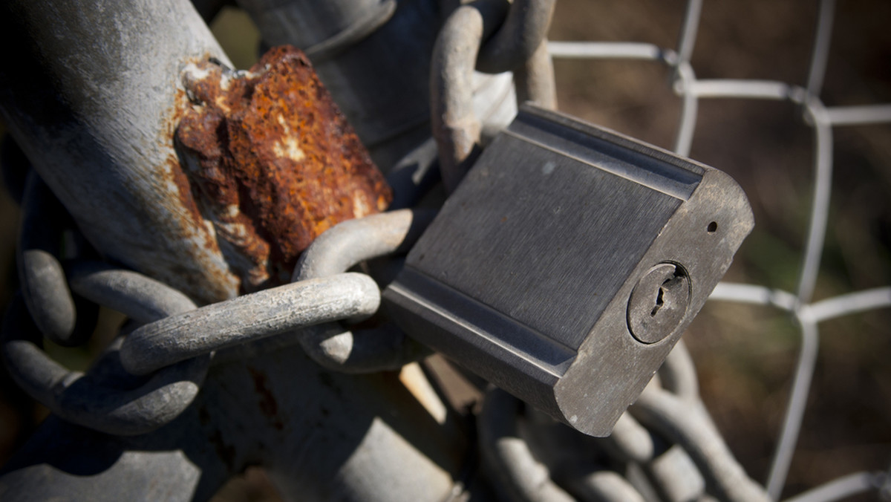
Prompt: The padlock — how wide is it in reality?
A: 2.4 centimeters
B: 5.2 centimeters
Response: B: 5.2 centimeters

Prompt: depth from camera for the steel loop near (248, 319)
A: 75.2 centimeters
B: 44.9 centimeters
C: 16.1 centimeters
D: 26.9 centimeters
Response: C: 16.1 centimeters

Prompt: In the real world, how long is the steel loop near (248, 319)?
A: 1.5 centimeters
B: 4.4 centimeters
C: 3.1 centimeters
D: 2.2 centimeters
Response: B: 4.4 centimeters

